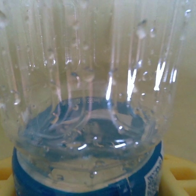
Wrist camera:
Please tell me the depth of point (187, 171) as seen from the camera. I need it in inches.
Its depth is about 2.8 in.

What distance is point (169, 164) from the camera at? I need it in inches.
I'd estimate 2.9 in.

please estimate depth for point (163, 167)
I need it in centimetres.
7.3 cm from the camera.

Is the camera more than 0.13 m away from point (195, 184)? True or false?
false

